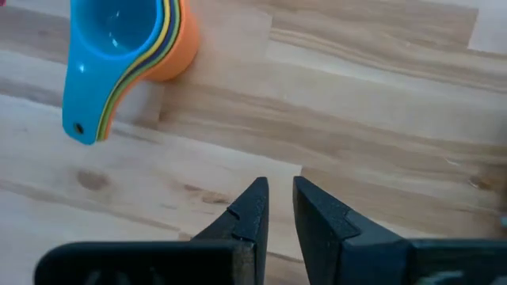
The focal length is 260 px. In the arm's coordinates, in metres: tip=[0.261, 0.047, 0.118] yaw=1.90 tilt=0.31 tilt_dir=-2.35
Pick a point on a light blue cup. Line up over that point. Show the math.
Light blue cup: at (115, 24)
Spot straight below the gripper: (290, 151)
Error right in the image ≈ -0.142 m
Error up in the image ≈ 0.106 m
Image right, in the arm's axes = (cos(yaw), sin(yaw)) = (cos(1.90), sin(1.90)) = (-0.323, 0.946)
Image up, in the arm's axes = (-sin(yaw), cos(yaw)) = (-0.946, -0.323)
Move = error right × image right + error up × image up = -0.142 × (-0.323, 0.946) + 0.106 × (-0.946, -0.323) = (-0.054, -0.169) m
New position = tip + move = (0.261, 0.047) + (-0.054, -0.169) = (0.207, -0.122) m
Distance to move = √((-0.054)² + (-0.169)²) = 0.177 m
Lined up before moving (within 0.02 m)? 0.177 ≥ 0.02, so no
